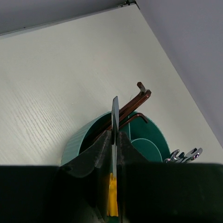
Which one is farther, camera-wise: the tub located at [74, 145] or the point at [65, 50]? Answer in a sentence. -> Comparing how far the tub located at [74, 145] and the point at [65, 50] are from the camera, the farther is the point at [65, 50].
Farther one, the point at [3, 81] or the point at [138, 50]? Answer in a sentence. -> As for the point at [3, 81] and the point at [138, 50], the farther away is the point at [138, 50].
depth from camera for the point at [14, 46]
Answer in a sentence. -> In this image, the depth of the point at [14, 46] is roughly 29 centimetres.
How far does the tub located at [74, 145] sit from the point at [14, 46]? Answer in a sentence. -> In the real scene, the point at [14, 46] and the tub located at [74, 145] are separated by 19 centimetres, point to point.
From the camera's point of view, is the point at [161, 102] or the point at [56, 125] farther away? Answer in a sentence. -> Depth comparison of the point at [56, 125] and the point at [161, 102]: the farther is the point at [161, 102].
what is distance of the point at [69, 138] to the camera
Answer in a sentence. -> The camera is separated from the point at [69, 138] by 29 centimetres.
